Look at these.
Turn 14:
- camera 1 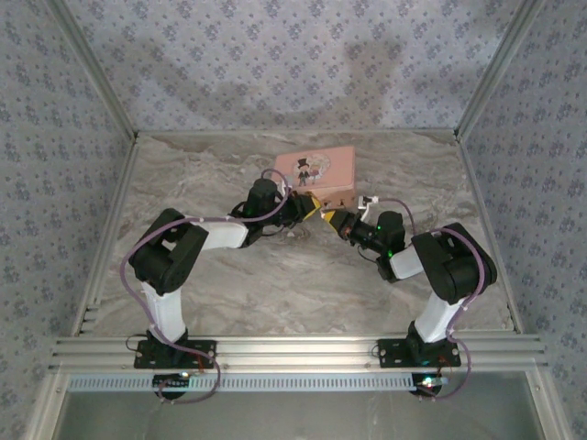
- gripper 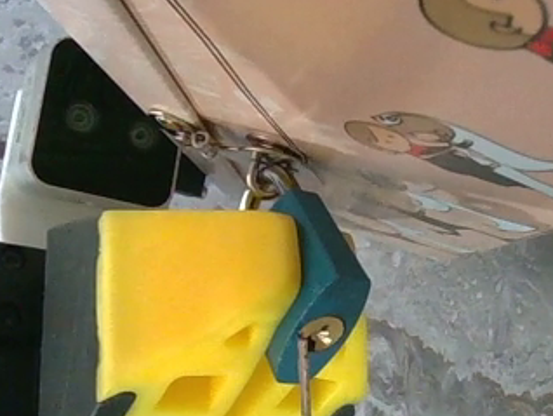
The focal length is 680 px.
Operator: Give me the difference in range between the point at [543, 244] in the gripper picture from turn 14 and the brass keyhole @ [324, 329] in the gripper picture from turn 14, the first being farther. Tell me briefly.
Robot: About 13.1 centimetres further away.
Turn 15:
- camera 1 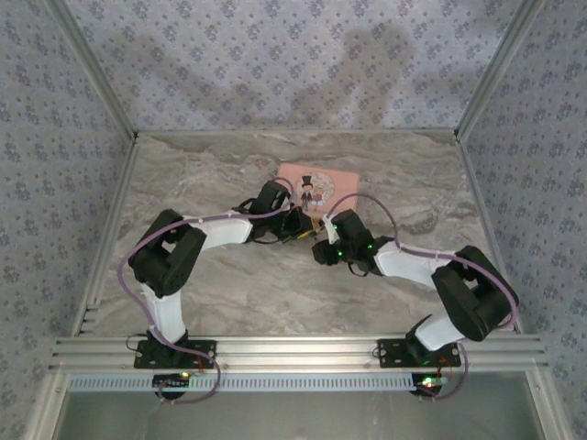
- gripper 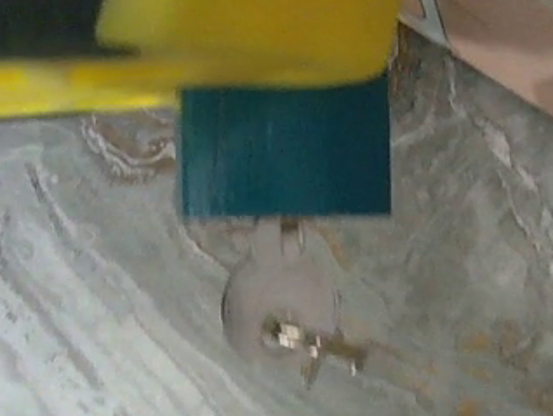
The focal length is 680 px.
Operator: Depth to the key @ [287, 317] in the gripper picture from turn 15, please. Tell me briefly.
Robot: Looks like 13.2 centimetres.
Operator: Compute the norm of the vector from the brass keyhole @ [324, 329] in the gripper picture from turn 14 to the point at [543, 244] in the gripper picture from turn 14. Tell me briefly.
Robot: It comes to 15.8 centimetres.
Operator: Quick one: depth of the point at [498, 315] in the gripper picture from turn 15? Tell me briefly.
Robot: About 12.0 centimetres.
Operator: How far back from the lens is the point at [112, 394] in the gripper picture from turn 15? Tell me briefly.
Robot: Its depth is about 14.2 centimetres.
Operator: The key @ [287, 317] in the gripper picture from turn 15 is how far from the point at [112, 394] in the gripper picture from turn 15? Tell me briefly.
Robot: About 4.2 centimetres.
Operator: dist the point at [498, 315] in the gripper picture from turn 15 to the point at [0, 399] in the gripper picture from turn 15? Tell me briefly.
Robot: The distance is about 10.8 centimetres.
